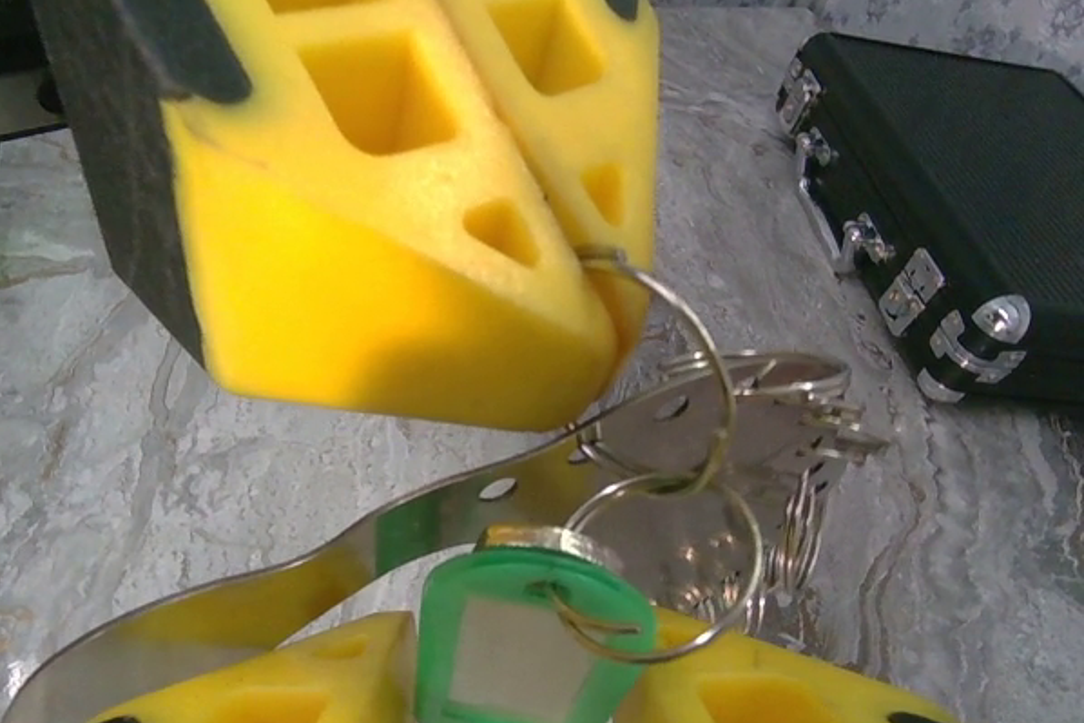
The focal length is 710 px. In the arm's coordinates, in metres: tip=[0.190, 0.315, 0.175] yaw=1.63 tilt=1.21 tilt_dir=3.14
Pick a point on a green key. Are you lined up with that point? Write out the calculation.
Green key: pixel (510, 689)
Where the gripper would land, going straight down: (514, 641)
Gap right in the picture ≈ -0.002 m
Gap up in the picture ≈ -0.009 m
Picture right, in the arm's axes = (cos(yaw), sin(yaw)) = (cos(1.63), sin(1.63)) = (-0.059, 0.998)
Picture up, in the arm's axes = (-sin(yaw), cos(yaw)) = (-0.998, -0.059)
Move = gap right · picture right + gap up · picture up = -0.002 · (-0.059, 0.998) + (-0.009) · (-0.998, -0.059) = (0.009, -0.001) m
Goal = tip + move = (0.190, 0.315) + (0.009, -0.001) = (0.199, 0.314) m
Distance to move = √(0.009² + (-0.001)²) = 0.009 m
Lined up (within 0.02 m)? 0.009 < 0.02, so yes
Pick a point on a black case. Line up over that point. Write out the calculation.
Black case: pixel (941, 160)
Where the gripper would land, going straight down: (514, 641)
Gap right in the picture ≈ 0.257 m
Gap up in the picture ≈ 0.315 m
Picture right, in the arm's axes = (cos(yaw), sin(yaw)) = (cos(1.63), sin(1.63)) = (-0.059, 0.998)
Picture up, in the arm's axes = (-sin(yaw), cos(yaw)) = (-0.998, -0.059)
Move = gap right · picture right + gap up · picture up = 0.257 · (-0.059, 0.998) + 0.315 · (-0.998, -0.059) = (-0.330, 0.238) m
Goal = tip + move = (0.190, 0.315) + (-0.330, 0.238) = (-0.140, 0.553) m
Distance to move = √((-0.330)² + 0.238²) = 0.407 m
Already lined up (within 0.02 m)? 0.407 ≥ 0.02, so no
